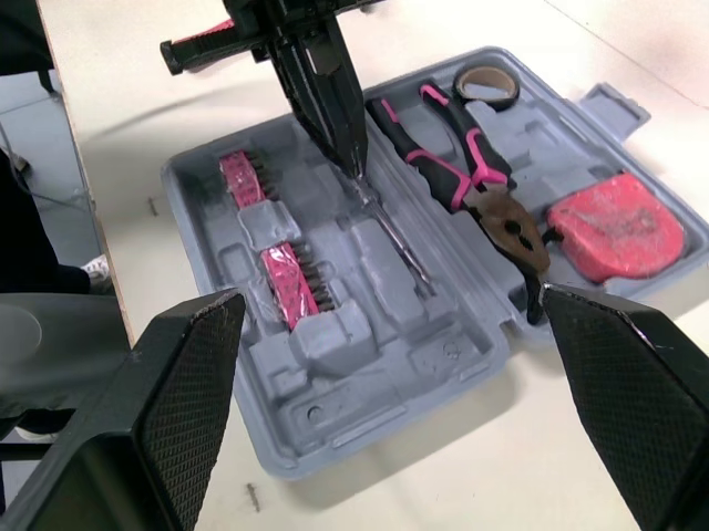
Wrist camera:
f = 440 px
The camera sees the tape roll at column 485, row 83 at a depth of 296 mm.
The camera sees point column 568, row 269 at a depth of 221 mm.
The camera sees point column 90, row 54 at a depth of 364 mm.
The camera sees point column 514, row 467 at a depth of 185 mm.
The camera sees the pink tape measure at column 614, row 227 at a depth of 219 mm.
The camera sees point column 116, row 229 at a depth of 268 mm.
